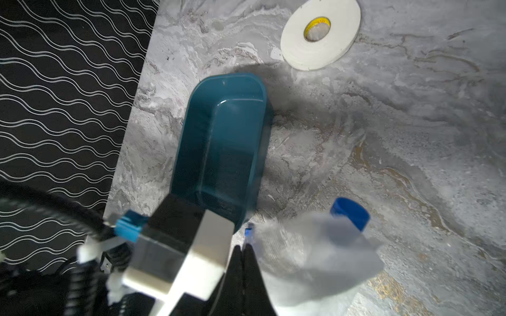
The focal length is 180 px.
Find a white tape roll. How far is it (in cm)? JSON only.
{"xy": [308, 55], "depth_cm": 29.3}
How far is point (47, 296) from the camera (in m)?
0.111
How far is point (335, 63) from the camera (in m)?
0.279
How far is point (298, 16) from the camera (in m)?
0.313
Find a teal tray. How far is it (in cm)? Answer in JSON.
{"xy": [225, 134], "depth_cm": 36.1}
